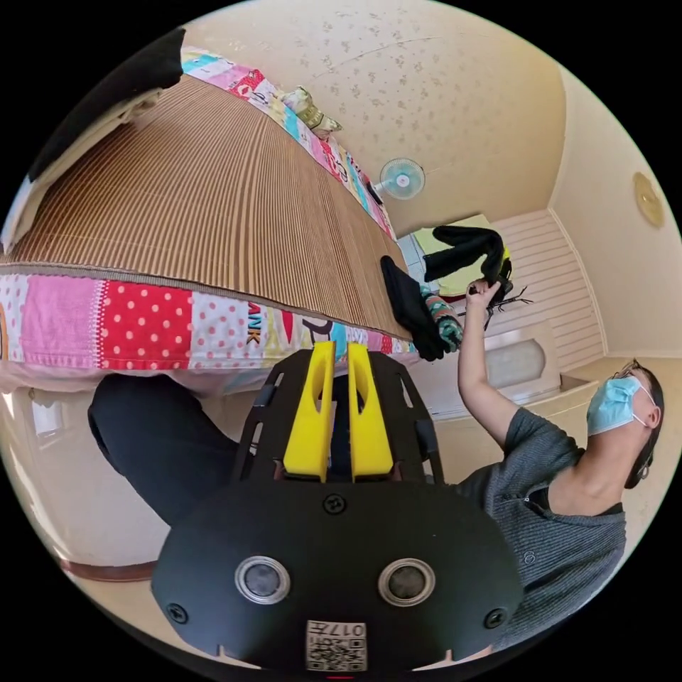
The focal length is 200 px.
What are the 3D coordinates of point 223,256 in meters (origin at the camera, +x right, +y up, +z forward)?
(-0.222, 0.169, 0.307)

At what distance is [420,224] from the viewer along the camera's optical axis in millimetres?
2579

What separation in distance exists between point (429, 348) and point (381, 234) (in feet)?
3.047

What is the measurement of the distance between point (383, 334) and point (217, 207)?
2.379 ft

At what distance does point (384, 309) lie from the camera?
37.89 inches

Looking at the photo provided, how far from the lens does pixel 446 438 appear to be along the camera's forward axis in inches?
65.87

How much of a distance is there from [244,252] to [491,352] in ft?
10.645

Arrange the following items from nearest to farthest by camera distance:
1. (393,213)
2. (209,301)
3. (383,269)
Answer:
(209,301) < (383,269) < (393,213)

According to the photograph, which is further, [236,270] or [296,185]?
[296,185]

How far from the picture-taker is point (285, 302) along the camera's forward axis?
41.9 cm

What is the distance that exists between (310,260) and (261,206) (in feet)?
0.676

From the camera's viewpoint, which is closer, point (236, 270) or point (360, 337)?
point (236, 270)

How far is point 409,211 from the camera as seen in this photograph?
231.3 cm

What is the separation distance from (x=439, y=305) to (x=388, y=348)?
602 mm

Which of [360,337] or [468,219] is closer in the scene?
[360,337]

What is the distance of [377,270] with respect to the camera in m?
1.061

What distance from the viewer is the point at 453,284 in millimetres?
2452

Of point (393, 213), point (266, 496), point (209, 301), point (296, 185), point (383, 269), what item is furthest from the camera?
point (393, 213)

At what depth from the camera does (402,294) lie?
107.3 cm

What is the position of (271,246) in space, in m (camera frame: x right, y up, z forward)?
(-0.172, 0.239, 0.422)

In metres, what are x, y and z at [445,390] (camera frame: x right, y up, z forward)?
(1.585, -0.662, 2.908)

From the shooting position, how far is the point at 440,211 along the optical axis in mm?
2314

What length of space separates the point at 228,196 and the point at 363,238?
2.734ft
